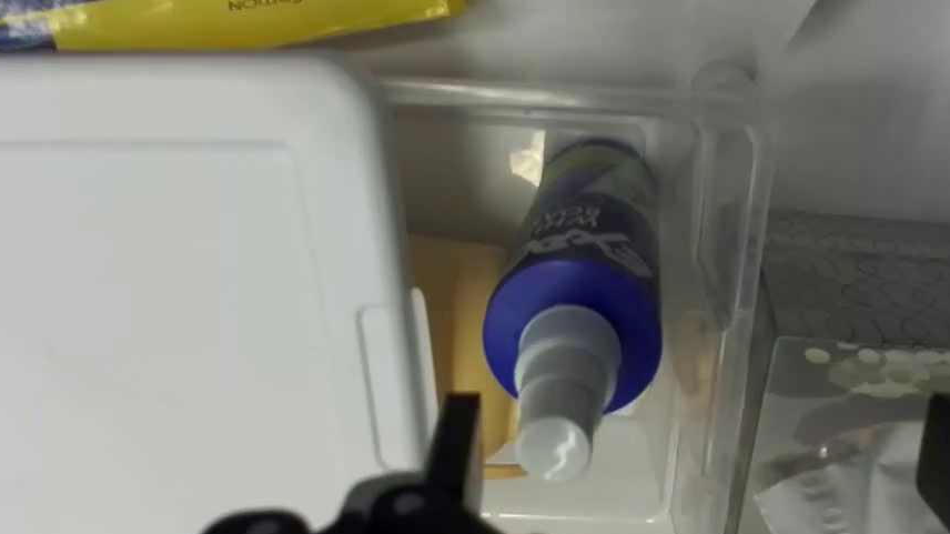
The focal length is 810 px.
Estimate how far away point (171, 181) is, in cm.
22.6
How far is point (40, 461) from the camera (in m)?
0.270
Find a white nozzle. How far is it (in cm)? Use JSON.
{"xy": [566, 365], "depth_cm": 19.8}
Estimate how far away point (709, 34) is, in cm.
32.5
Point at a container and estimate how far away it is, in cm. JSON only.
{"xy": [635, 515], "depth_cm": 42.2}
